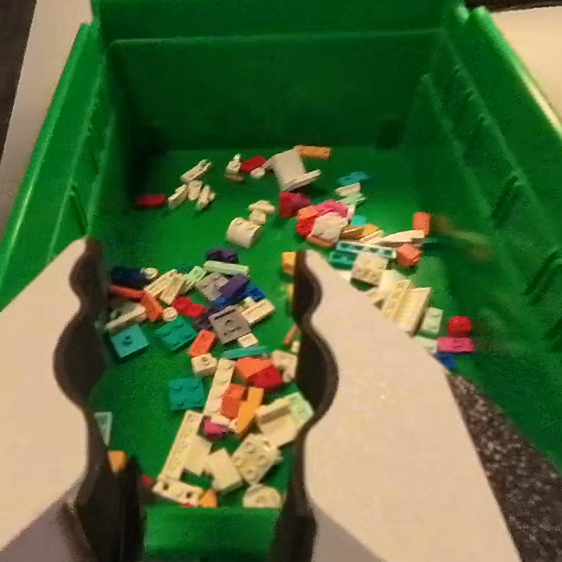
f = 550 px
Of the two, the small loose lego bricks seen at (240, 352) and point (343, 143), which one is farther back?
Point (343, 143).

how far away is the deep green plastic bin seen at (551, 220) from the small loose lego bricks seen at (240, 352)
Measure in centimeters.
14.2 centimeters.

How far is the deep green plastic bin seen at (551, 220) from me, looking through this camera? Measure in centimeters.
24.0 centimeters.

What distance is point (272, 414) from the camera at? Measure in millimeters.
245 millimeters.

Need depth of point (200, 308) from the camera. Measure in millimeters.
288 millimeters.

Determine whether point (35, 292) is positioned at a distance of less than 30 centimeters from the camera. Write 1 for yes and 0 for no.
1

